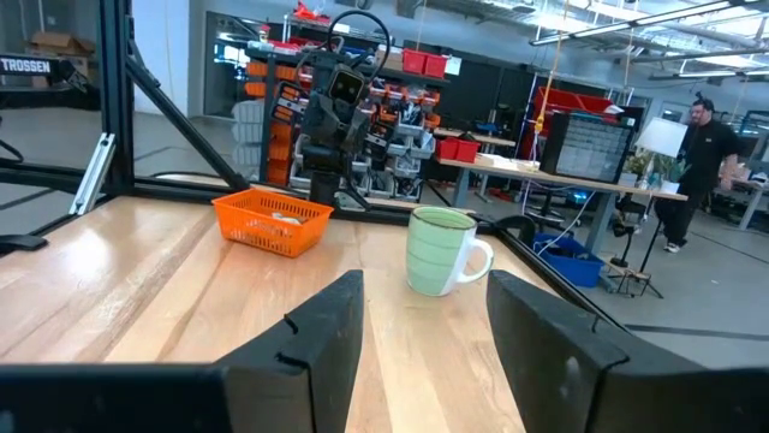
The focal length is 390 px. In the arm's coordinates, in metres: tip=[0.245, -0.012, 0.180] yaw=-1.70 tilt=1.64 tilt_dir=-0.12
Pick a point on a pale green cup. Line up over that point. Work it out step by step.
Pale green cup: at (441, 242)
Going straight down, the gripper lands: below the image
Error right in the image ≈ 0.075 m
Error up in the image ≈ 0.354 m
Image right, in the arm's axes = (cos(yaw), sin(yaw)) = (cos(-1.70), sin(-1.70)) = (-0.129, -0.992)
Image up, in the arm's axes = (-sin(yaw), cos(yaw)) = (0.992, -0.129)
Move = error right × image right + error up × image up = 0.075 × (-0.129, -0.992) + 0.354 × (0.992, -0.129) = (0.341, -0.120) m
Goal = tip + move = (0.245, -0.012) + (0.341, -0.120) = (0.586, -0.132) m
Length of the move = √(0.341² + (-0.120)²) = 0.361 m
Lined up before the move (within 0.02 m)? 0.361 ≥ 0.02, so no
